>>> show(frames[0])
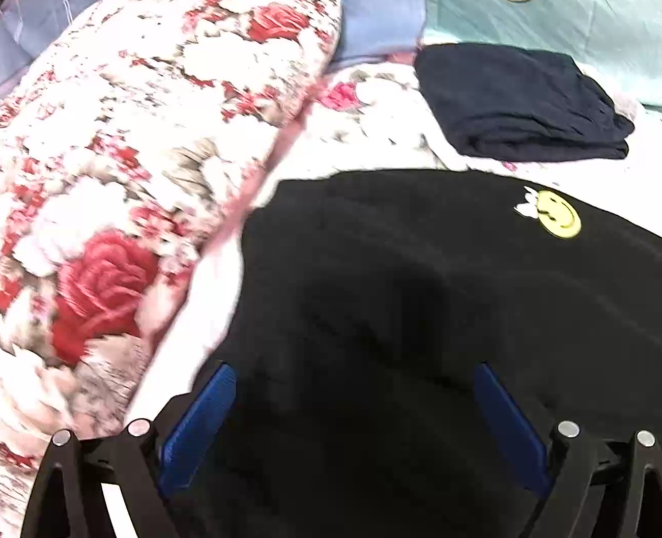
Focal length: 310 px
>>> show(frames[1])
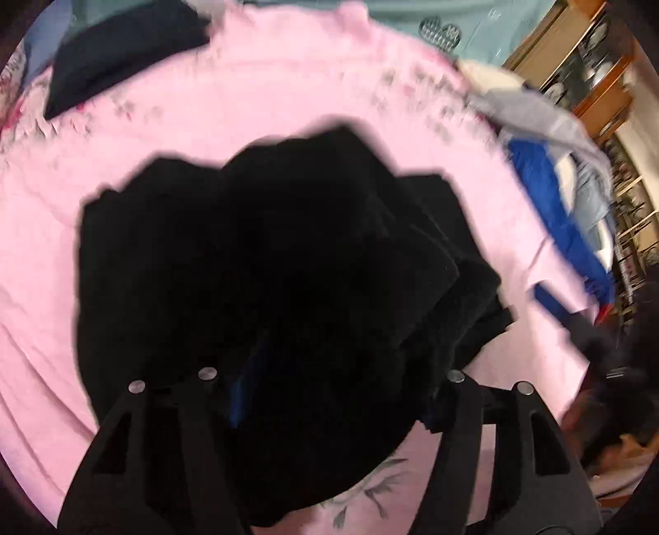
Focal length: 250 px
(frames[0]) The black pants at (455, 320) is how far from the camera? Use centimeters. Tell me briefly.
I'd estimate 14.3 cm.
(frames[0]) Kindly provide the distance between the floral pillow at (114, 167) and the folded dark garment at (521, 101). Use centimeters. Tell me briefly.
About 32.7 cm apart.
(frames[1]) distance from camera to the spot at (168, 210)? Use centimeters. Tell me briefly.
The camera is 12.8 cm from the spot at (168, 210).
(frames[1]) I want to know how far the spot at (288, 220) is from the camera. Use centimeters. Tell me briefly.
Somewhere near 13.0 cm.
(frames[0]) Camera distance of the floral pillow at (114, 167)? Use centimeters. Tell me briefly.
Around 14.7 cm.
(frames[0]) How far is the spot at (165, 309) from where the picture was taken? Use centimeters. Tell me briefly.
The spot at (165, 309) sits about 18.2 cm away.
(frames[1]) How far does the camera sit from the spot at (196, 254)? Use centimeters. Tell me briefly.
12.9 cm from the camera.
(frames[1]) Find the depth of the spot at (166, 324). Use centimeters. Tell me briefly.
Roughly 11.5 cm.
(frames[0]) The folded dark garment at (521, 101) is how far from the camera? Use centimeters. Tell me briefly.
Its depth is about 22.0 cm.
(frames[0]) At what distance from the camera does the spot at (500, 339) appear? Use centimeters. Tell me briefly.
Looks like 13.6 cm.
